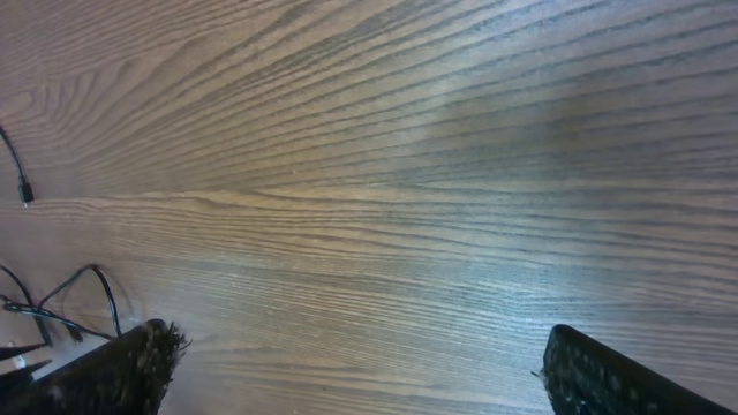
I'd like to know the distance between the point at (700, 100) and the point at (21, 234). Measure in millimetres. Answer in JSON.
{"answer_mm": 758}
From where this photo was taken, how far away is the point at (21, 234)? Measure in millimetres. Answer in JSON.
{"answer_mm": 542}
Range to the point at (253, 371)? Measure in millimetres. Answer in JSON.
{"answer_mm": 399}
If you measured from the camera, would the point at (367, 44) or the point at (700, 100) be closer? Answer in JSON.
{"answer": "point at (700, 100)"}
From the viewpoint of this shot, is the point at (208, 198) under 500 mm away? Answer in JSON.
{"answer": true}
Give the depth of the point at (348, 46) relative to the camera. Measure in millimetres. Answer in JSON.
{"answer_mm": 227}
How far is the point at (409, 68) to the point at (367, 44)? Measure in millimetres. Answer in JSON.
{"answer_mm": 30}
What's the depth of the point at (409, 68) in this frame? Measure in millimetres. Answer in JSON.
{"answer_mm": 216}
